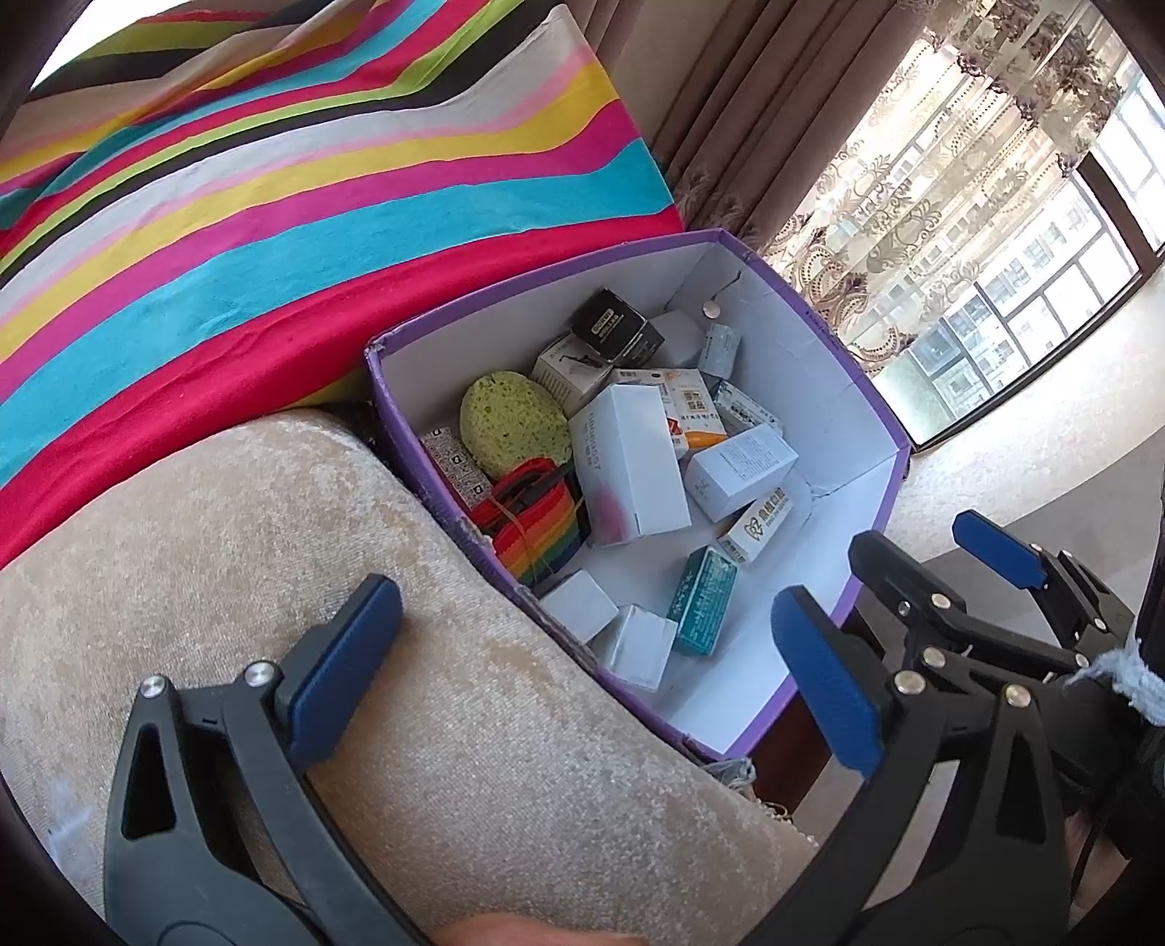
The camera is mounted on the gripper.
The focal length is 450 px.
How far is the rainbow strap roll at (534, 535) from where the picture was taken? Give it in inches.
Maybe 9.1 inches.
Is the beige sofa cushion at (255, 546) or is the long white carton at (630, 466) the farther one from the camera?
The long white carton, it's more distant.
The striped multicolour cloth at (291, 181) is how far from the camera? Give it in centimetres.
Depth: 21.1 centimetres.
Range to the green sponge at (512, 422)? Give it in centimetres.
The green sponge at (512, 422) sits about 27.1 centimetres away.
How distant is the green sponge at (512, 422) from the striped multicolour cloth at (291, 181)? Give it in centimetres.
roughly 23.5 centimetres
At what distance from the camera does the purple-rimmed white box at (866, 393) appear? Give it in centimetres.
31.1 centimetres from the camera.
